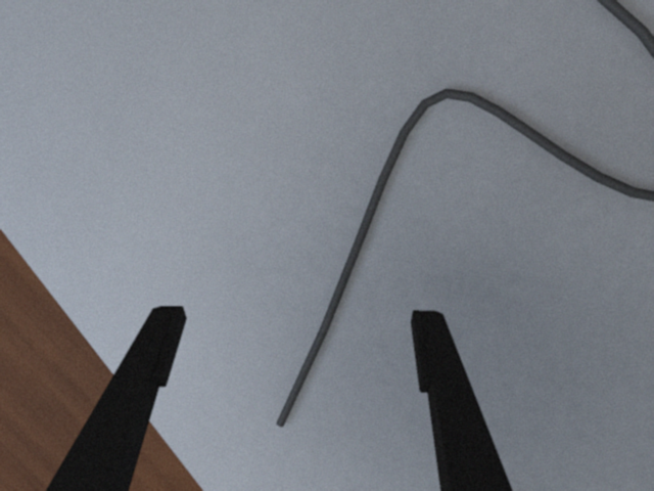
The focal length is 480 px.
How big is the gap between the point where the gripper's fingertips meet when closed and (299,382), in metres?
0.103

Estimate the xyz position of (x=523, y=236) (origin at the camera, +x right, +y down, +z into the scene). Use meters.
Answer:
(0.081, -0.004, 0.197)

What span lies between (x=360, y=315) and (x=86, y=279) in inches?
5.55

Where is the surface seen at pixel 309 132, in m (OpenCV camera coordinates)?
(-0.008, -0.049, 0.210)

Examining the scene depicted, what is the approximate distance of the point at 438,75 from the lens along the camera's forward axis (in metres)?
0.196

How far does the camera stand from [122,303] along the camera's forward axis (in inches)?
9.53

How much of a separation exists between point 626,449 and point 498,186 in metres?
0.122

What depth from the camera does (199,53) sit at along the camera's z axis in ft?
0.709

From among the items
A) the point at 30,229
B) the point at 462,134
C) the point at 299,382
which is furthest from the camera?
the point at 30,229

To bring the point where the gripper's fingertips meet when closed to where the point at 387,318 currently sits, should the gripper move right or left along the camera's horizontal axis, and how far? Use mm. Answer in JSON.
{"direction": "right", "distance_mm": 35}

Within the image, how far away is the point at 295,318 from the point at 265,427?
5.8cm

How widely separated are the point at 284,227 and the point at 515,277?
0.102 m

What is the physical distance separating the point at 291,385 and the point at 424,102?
0.140m

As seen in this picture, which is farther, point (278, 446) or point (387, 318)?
point (278, 446)

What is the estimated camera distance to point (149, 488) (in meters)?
0.254

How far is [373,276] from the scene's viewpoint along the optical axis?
21.3 centimetres

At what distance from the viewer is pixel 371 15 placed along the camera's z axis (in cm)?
19.8

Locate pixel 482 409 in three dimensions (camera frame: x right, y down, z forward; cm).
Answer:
(6.8, 7.2, 21.0)

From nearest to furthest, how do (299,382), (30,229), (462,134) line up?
(462,134) → (299,382) → (30,229)

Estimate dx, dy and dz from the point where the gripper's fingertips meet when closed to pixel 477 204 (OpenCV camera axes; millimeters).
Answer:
(70, -36, 69)

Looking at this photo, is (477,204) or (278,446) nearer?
(477,204)

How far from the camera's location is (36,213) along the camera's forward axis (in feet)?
0.806

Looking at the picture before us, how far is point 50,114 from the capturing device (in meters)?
0.236

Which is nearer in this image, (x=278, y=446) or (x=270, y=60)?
(x=270, y=60)

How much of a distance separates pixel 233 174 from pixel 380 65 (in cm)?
8.0

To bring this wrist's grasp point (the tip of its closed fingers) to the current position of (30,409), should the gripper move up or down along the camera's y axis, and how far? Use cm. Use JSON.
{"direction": "down", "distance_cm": 7.2}

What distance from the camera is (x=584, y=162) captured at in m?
0.186
